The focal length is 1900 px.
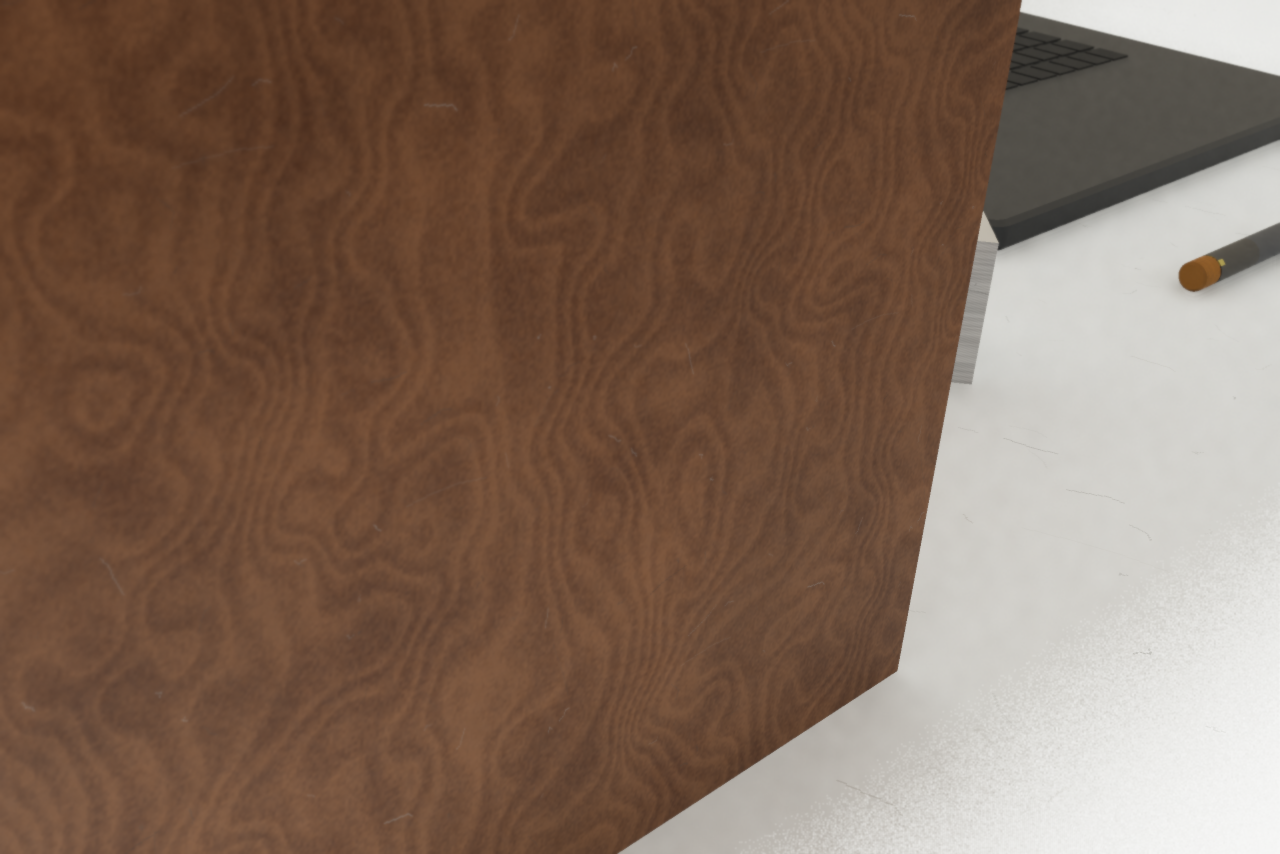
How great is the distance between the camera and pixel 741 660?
358mm

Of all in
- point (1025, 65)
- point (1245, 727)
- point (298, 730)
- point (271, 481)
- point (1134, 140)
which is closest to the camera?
point (271, 481)

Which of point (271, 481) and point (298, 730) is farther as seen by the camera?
point (298, 730)

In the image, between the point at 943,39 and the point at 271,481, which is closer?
the point at 271,481

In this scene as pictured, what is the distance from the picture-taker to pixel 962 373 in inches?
22.38

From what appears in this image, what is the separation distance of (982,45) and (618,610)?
12.4cm

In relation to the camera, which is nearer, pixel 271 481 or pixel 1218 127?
pixel 271 481

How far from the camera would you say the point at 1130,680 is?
0.421 m

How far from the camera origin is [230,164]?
0.721 feet

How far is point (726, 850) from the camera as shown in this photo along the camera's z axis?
0.351m

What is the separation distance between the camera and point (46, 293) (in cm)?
20.6

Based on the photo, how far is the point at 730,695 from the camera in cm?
35.9

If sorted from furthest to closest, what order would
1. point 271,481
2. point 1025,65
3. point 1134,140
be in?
point 1025,65
point 1134,140
point 271,481

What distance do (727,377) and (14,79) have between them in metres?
0.151

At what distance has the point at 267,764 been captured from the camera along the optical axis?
0.858 ft

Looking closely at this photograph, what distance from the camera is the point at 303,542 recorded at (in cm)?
25.2

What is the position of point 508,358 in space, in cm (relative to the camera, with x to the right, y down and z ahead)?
(-1.9, -1.0, 27.2)

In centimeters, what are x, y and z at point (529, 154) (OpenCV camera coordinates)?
(-1.5, -3.7, 26.0)

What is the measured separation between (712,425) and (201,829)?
0.111m

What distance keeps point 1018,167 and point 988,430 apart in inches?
9.41

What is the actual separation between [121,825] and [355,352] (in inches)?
2.67

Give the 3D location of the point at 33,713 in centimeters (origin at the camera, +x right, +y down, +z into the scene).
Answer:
(-7.2, 3.4, 22.5)

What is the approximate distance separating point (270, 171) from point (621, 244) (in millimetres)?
72
